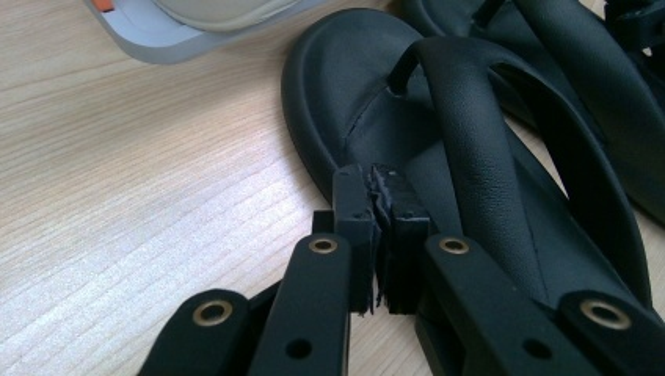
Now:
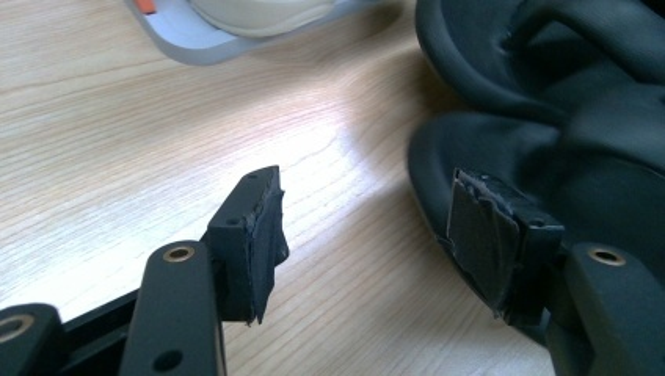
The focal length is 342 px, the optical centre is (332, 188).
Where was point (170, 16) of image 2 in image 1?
[130, 13]
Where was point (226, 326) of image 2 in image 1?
hidden
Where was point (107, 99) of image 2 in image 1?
[66, 105]
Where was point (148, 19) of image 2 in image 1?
[105, 17]
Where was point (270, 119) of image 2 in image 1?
[242, 118]
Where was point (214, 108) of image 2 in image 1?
[181, 109]
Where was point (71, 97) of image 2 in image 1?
[26, 105]
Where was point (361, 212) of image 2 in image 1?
hidden
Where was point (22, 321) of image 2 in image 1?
on the gripper
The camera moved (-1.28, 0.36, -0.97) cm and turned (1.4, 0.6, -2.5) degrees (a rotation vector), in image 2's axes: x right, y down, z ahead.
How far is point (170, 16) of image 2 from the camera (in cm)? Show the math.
Match in image 1: (130, 13)
Lens distortion: small
With the camera's turn undone = (130, 13) rotated by (-1.4, -0.6, 2.5) degrees = (135, 14)
Disparity in x = 135 - 170 = -35 px
Pixels from centre = 135 - 332 = -197 px
Depth = (focal length * move right - pixels from centre * move ahead) / disparity = (342 * (-1.28) - (-197) * (-0.97)) / (-35) = (-437.76 - 191.09) / (-35) = -628.85 / (-35) = 18.0 cm
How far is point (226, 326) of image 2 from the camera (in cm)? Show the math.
Match in image 1: hidden, so can't triangulate
Estimated depth ≈ 14.1 cm
